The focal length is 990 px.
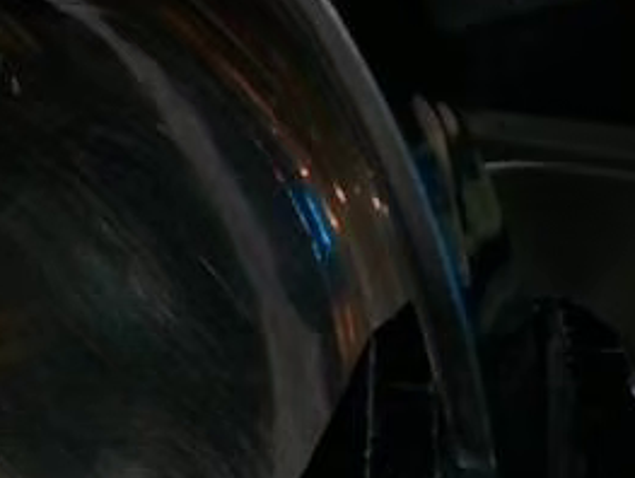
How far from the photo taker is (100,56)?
127 millimetres

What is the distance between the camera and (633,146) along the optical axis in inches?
19.86

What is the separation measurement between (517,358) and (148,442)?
6.6 centimetres

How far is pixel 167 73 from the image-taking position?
121 millimetres

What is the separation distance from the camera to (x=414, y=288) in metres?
0.082

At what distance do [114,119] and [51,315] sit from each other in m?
0.030

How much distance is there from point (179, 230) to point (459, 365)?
56 millimetres

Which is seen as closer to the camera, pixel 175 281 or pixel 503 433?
pixel 503 433

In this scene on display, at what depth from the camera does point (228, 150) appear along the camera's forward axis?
0.121m

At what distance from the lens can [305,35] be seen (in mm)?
76

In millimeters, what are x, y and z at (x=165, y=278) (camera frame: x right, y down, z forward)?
(-19, 5, 129)

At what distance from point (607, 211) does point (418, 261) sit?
1.510ft

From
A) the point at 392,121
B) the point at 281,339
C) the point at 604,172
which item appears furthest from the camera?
the point at 604,172

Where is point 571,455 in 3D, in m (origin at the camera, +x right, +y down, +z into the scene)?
(0.020, 0.017, 0.077)

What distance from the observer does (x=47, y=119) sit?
0.438 ft

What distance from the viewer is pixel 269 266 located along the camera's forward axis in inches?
4.81

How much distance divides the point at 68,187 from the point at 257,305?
0.103 ft

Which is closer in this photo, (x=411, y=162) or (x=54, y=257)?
(x=411, y=162)

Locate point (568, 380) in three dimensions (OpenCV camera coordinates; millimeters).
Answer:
(21, 12, 81)

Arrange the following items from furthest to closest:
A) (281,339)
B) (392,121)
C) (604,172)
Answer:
(604,172)
(281,339)
(392,121)

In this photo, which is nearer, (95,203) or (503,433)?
(503,433)

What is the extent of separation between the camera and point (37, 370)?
0.465 feet
